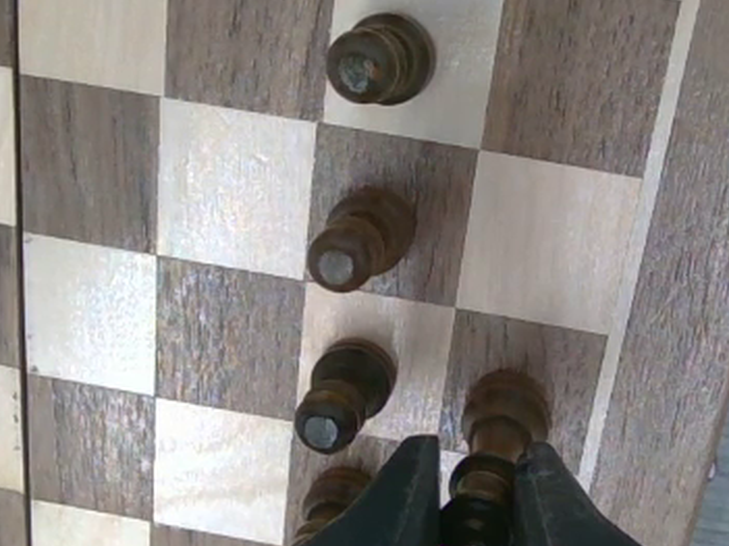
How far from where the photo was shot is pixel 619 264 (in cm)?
16.4

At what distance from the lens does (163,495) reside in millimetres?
200

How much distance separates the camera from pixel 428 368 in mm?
178

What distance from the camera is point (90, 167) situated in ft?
0.60

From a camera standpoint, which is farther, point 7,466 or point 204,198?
point 7,466

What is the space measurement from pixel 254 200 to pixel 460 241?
0.04 metres

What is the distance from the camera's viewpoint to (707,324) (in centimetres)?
16.2

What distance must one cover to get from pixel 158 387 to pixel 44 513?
45 mm

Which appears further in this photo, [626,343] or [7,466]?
[7,466]

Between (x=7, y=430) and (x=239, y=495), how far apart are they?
5.3 cm

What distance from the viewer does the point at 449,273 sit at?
172 mm

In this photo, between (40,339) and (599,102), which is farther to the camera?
(40,339)

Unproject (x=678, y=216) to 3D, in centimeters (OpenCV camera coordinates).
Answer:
(5.7, -1.0, 15.9)

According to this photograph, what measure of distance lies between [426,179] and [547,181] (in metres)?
0.02

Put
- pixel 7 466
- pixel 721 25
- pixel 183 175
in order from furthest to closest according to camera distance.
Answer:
pixel 7 466 → pixel 183 175 → pixel 721 25

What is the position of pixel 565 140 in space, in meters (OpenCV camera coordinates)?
(0.036, -0.024, 0.160)

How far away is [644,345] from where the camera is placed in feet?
0.55

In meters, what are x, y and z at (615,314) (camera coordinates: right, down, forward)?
(0.048, 0.008, 0.166)

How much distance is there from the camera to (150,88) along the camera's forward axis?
176mm

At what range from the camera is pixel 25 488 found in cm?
20.9

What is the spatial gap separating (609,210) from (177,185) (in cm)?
8.2

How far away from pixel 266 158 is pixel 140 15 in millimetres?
33

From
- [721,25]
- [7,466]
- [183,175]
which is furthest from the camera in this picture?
[7,466]
